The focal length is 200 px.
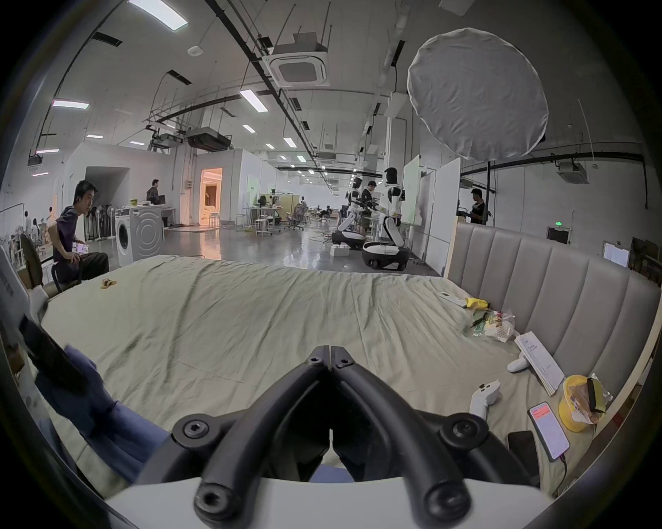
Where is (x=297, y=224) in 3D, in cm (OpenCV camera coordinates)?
(-118.3, -138.9, 657.5)

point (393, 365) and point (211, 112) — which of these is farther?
point (211, 112)

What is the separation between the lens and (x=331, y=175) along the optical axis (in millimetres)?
6833

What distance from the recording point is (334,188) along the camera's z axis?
6.933 m

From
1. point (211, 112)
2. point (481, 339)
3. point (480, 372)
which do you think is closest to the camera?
point (480, 372)

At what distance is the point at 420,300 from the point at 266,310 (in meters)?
0.593

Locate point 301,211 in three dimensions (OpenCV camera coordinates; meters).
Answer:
(-1.028, -1.870, 6.590)

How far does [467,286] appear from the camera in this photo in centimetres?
82.9

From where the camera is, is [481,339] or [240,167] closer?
[481,339]

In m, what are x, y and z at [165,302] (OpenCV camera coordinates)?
(-0.573, 0.131, 0.508)

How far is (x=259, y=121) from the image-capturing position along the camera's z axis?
5795mm

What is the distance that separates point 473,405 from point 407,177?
14.666 ft

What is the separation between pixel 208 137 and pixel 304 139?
3.671 metres

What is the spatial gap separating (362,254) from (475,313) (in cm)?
247.1

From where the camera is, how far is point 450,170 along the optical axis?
91.77 inches

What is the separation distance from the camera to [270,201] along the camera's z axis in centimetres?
639.7

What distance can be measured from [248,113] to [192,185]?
137.33 inches

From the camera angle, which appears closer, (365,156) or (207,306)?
(207,306)

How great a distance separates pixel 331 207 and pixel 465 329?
6.732 metres

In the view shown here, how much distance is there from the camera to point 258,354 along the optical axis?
0.395 meters

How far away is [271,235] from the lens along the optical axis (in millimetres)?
5408

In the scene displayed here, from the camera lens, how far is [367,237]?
4538 mm

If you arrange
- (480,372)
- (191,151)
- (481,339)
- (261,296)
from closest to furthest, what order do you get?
(480,372), (481,339), (261,296), (191,151)
